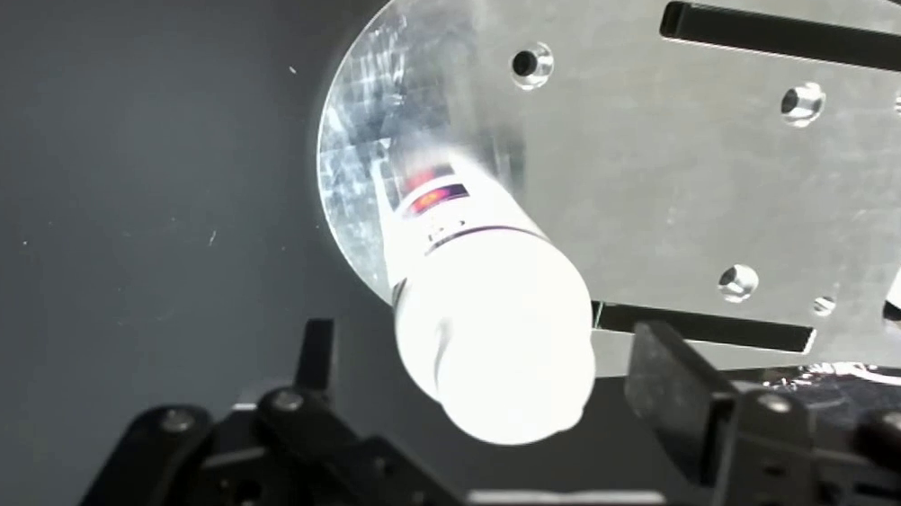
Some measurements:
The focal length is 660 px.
Do you know how wide the bottle at (500, 327) is? Use inches. Roughly is fine.
2 in
Which of these is closer to the viewer: the plate at (642, 173) or the bottle at (500, 327)?
The bottle
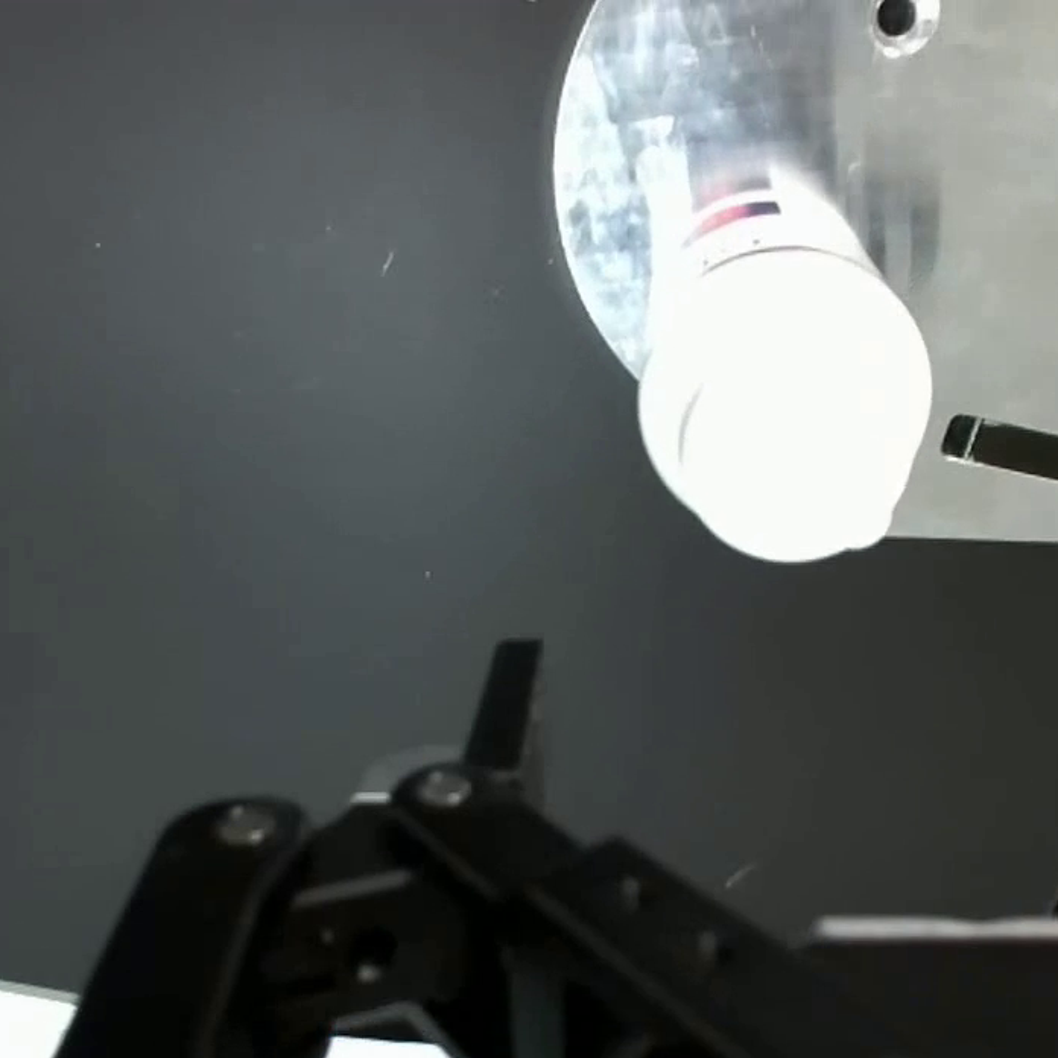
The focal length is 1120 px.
Do you know how wide the white cap at (792, 418) is? Use inches. Roughly is fine.
2 in
